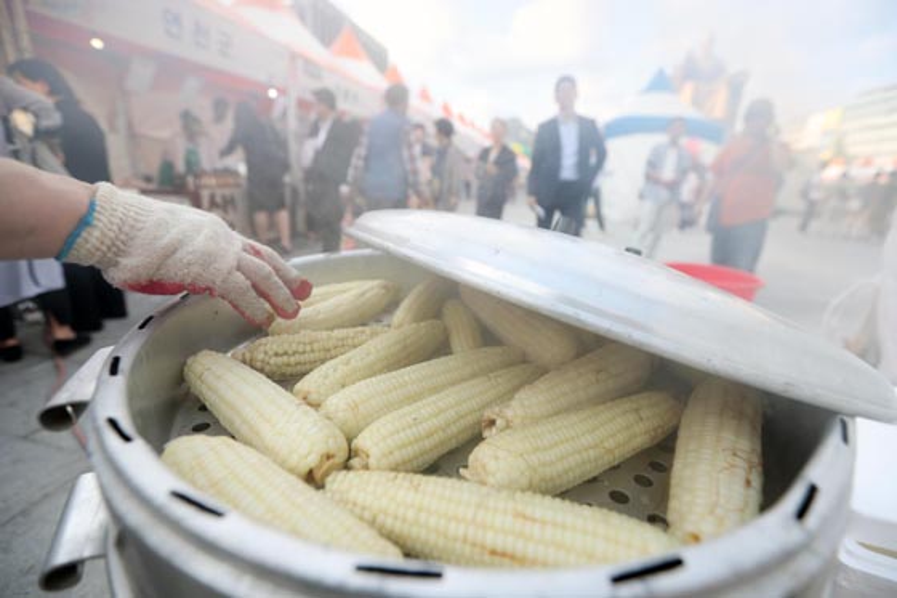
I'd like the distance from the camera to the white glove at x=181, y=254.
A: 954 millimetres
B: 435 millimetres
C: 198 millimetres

B

